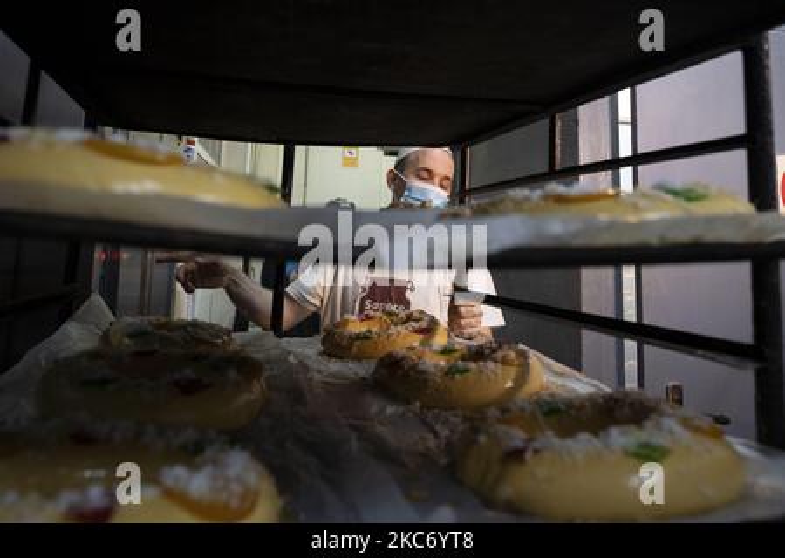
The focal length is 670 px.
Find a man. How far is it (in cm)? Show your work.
Position in the image: (368, 288)
Edge pixels: (187, 292), (487, 271)
Span in the image = √((487 - 187)² + (292 - 271)²) = 301 px
Physical span ≈ 78.3 cm
Depth = focal length × physical span / span in the image = 670 × 78.3 / 301 = 174.3 cm
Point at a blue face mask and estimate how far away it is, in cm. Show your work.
Position in the image: (423, 194)
Edge pixels: (395, 171), (447, 201)
Span in the image = √((447 - 395)² + (201 - 171)²) = 60 px
Physical span ≈ 13.4 cm
Depth = focal length × physical span / span in the image = 670 × 13.4 / 60 = 149.6 cm
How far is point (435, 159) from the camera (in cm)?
158.5
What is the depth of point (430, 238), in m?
0.68
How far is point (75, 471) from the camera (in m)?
0.71
